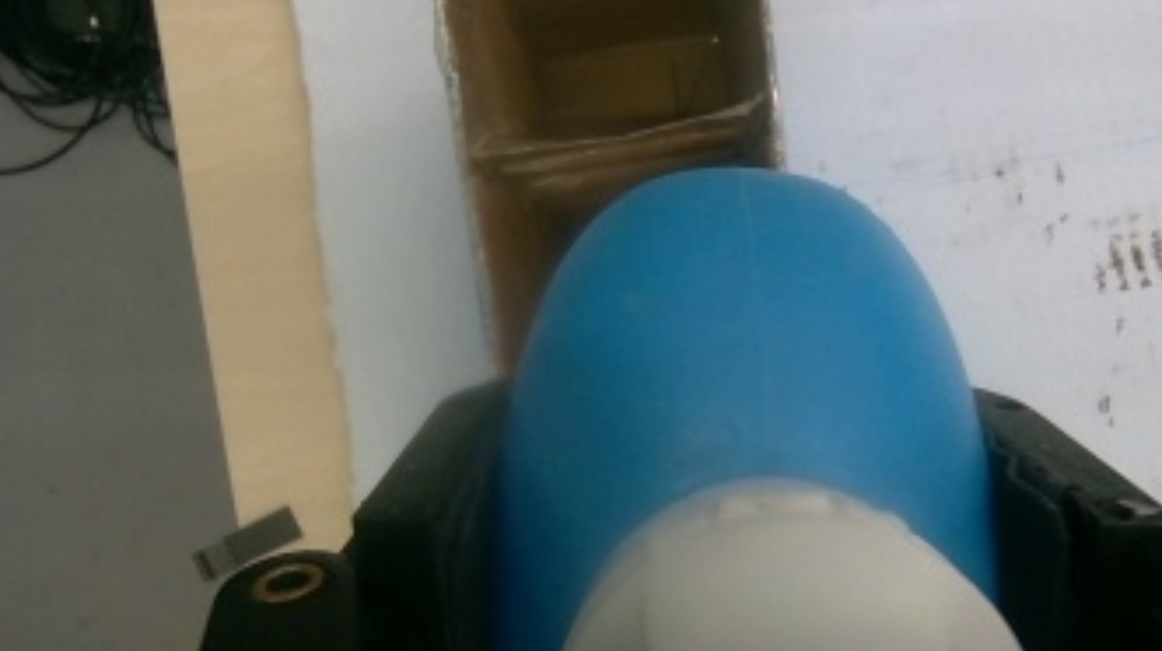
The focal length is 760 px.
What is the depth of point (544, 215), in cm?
33.8
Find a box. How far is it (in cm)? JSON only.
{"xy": [603, 54], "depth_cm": 40.5}
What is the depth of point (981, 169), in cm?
40.4
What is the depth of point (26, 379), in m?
1.141
